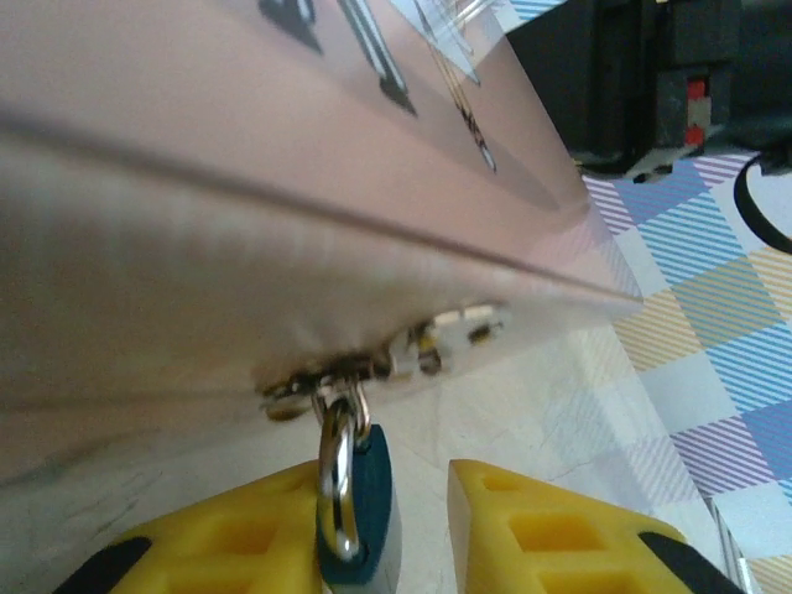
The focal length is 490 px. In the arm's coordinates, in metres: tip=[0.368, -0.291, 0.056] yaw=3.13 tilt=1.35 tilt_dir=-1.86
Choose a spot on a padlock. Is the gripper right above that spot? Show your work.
Padlock: at (359, 522)
Where the gripper would land: (260, 529)
Error right in the picture ≈ -0.015 m (as if seen from straight overhead; perspective puts the point's pixel right of the landing spot)
Error up in the picture ≈ -0.012 m
Picture right, in the arm's axes = (cos(yaw), sin(yaw)) = (cos(3.13), sin(3.13)) = (-1.000, 0.012)
Picture up, in the arm's axes = (-sin(yaw), cos(yaw)) = (-0.012, -1.000)
Move = error right * picture right + error up * picture up = -0.015 * (-1.000, 0.012) + (-0.012) * (-0.012, -1.000) = (0.015, 0.012) m
Goal = tip + move = (0.368, -0.291) + (0.015, 0.012) = (0.383, -0.279) m
Distance to move = sqrt(0.015^2 + 0.012^2) = 0.019 m
Lined up (within 0.02 m)? 0.019 < 0.02, so yes
